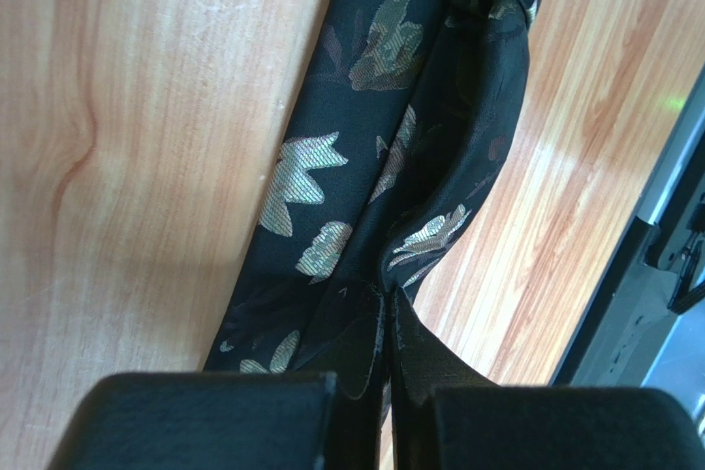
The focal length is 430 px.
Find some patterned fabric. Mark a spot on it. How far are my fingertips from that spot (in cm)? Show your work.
Where the fingertips would meet: pixel (388, 293), depth: about 14.9 cm
Patterned fabric: pixel (394, 151), depth: about 12.5 cm
Ahead = object depth - fingertip depth = 12.5 - 14.9 = -2.4 cm
Right of the fingertips: about 0.2 cm
Down from the fingertips: about -4.5 cm
Total distance = sqrt(ahead^2 + right^2 + down^2) = sqrt((-2.4)^2 + 0.2^2 + (-4.5)^2) = 5.1 cm
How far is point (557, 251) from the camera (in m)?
0.21
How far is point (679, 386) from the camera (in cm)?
43.6
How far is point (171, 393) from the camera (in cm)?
3.3
